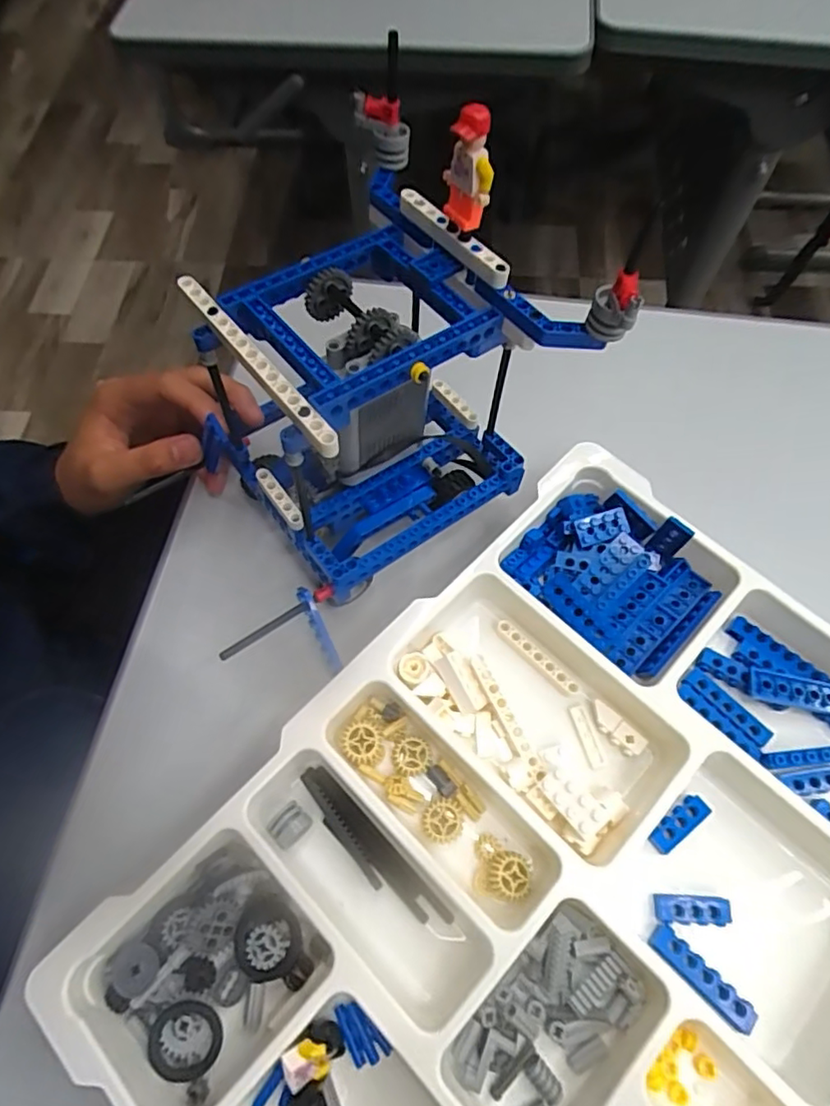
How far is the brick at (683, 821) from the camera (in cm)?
29.1
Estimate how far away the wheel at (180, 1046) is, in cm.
25.5
